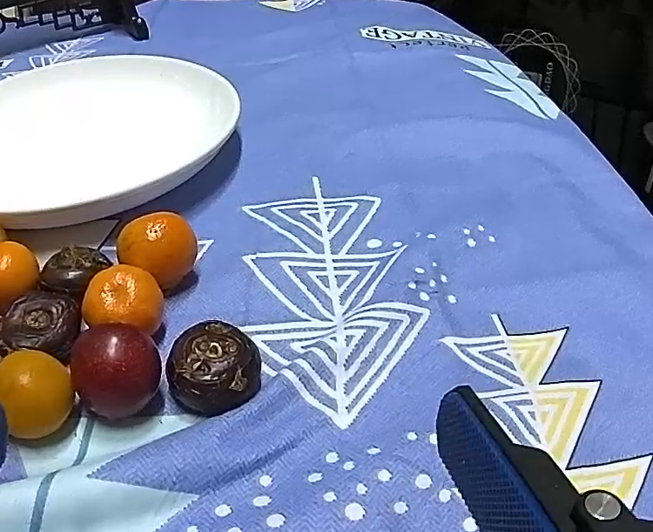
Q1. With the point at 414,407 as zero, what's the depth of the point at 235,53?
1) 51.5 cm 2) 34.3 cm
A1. 2

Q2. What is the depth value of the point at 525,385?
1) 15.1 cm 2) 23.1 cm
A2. 2

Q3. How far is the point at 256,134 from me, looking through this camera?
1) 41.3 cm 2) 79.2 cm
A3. 1

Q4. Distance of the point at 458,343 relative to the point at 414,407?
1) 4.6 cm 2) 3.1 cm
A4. 1

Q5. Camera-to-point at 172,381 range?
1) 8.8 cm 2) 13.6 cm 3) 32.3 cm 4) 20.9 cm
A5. 4

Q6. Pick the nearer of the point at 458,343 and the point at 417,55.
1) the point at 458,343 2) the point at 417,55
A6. 1

